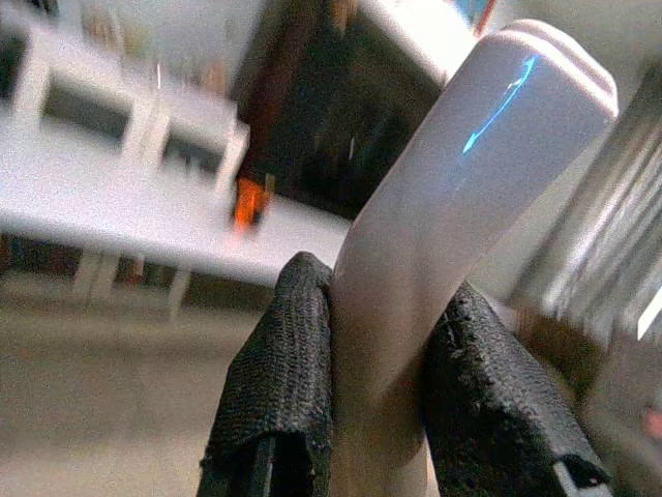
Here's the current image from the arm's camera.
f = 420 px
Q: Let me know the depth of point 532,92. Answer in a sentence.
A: I'd estimate 0.064 meters.
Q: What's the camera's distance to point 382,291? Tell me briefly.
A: Approximately 0.070 meters.
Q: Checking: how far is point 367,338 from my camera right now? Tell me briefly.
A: About 0.072 meters.
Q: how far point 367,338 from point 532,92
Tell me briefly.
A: ~0.047 meters
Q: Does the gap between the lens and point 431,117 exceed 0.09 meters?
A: no
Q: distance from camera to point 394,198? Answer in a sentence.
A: It's 0.071 meters away.
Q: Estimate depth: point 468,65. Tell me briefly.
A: Depth: 0.072 meters.
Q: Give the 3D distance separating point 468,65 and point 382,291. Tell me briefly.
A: approx 0.042 meters
